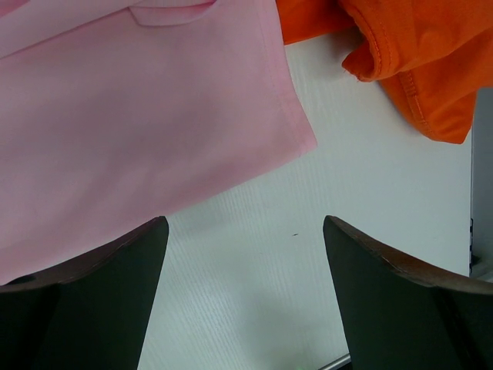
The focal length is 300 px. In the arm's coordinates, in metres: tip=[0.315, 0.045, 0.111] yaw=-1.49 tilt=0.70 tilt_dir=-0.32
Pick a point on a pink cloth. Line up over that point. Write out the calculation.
Pink cloth: pixel (132, 121)
Where the gripper would land: (208, 182)
Gap right in the picture ≈ -0.052 m
Gap up in the picture ≈ 0.049 m
Picture right, in the arm's axes = (cos(yaw), sin(yaw)) = (cos(-1.49), sin(-1.49)) = (0.081, -0.997)
Picture up, in the arm's axes = (-sin(yaw), cos(yaw)) = (0.997, 0.081)
Move = gap right · picture right + gap up · picture up = -0.052 · (0.081, -0.997) + 0.049 · (0.997, 0.081) = (0.045, 0.056) m
Target = tip + move = (0.315, 0.045) + (0.045, 0.056) = (0.360, 0.101) m
Distance to move = √(0.045² + 0.056²) = 0.072 m
Lined up before moving (within 0.02 m)? 0.072 ≥ 0.02, so no
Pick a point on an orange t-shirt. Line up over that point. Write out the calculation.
Orange t-shirt: pixel (427, 49)
Where the gripper would land: (208, 182)
Gap right in the picture ≈ 0.136 m
Gap up in the picture ≈ 0.094 m
Picture right, in the arm's axes = (cos(yaw), sin(yaw)) = (cos(-1.49), sin(-1.49)) = (0.081, -0.997)
Picture up, in the arm's axes = (-sin(yaw), cos(yaw)) = (0.997, 0.081)
Move = gap right · picture right + gap up · picture up = 0.136 · (0.081, -0.997) + 0.094 · (0.997, 0.081) = (0.105, -0.128) m
Target = tip + move = (0.315, 0.045) + (0.105, -0.128) = (0.420, -0.083) m
Distance to move = √(0.105² + (-0.128)²) = 0.166 m
Lined up before moving (within 0.02 m)? 0.166 ≥ 0.02, so no
